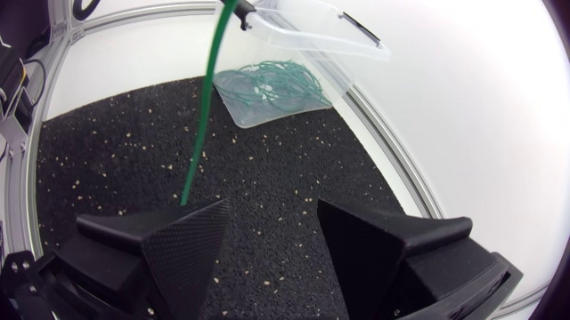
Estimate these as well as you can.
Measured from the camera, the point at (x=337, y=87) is 355 millimetres away.
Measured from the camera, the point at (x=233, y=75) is 351 millimetres away.
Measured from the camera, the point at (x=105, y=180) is 189 millimetres away.
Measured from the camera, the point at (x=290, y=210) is 266 millimetres away.
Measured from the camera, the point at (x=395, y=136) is 434 millimetres away.
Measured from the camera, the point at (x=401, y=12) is 319 millimetres away.
